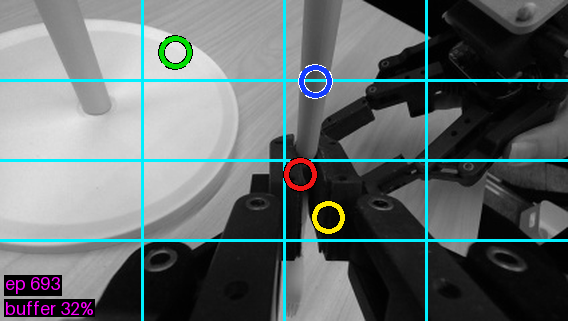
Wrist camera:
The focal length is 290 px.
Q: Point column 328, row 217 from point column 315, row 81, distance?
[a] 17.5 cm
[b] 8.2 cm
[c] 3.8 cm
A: c
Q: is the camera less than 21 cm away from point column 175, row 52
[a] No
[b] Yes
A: a
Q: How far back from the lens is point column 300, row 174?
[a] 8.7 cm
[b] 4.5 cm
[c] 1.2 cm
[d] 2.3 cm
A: a
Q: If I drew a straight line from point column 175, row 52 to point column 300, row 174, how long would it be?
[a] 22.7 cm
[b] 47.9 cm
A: a
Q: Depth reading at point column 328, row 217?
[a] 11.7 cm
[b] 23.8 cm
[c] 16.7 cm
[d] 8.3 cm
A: d
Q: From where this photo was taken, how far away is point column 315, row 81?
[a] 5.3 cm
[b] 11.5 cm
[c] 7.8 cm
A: c
